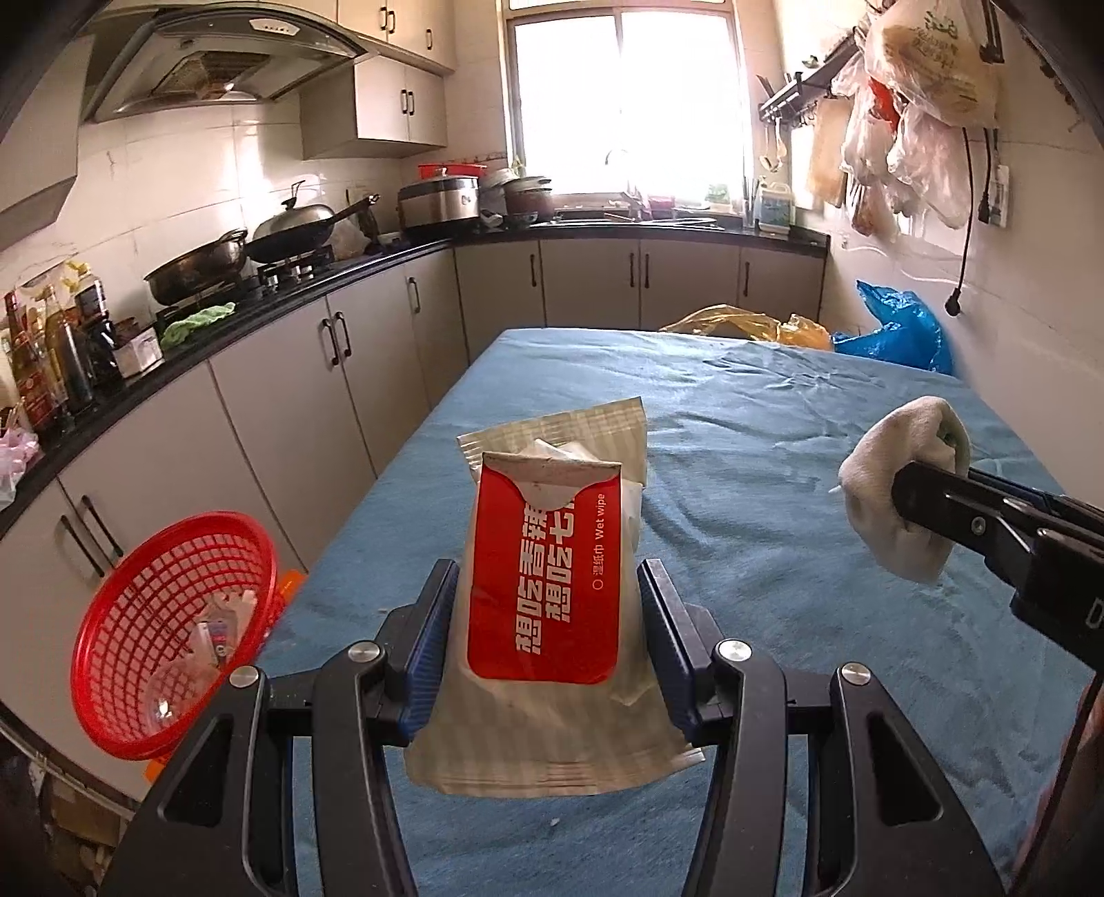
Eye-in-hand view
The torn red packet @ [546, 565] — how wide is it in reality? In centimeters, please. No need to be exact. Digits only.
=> 4
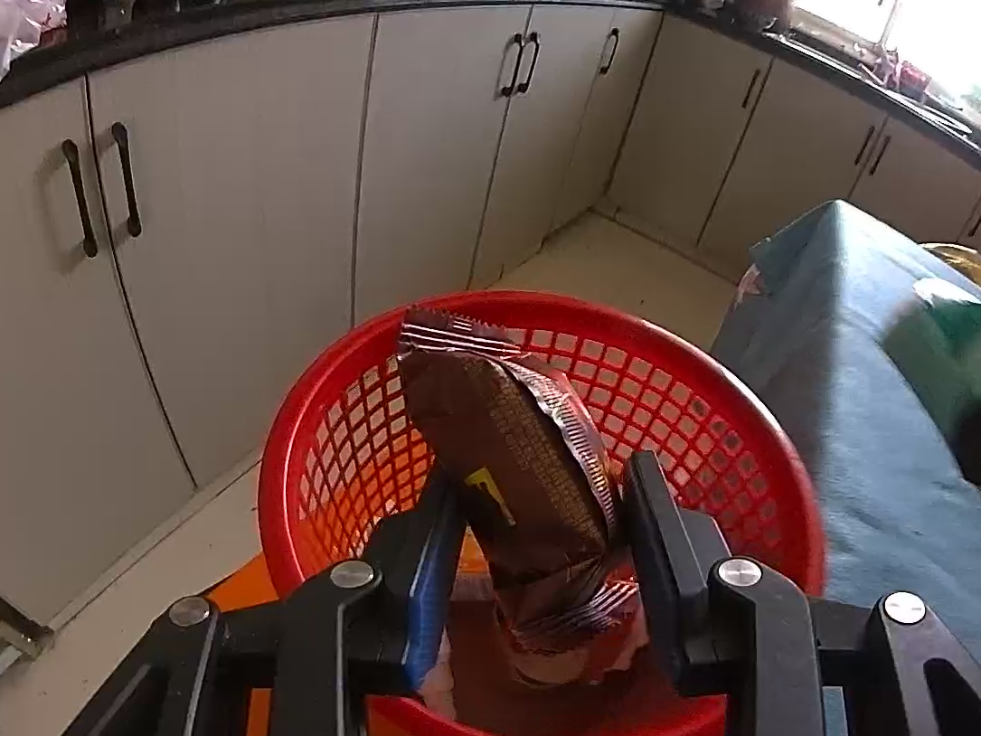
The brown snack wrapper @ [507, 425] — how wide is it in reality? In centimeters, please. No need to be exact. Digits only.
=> 3
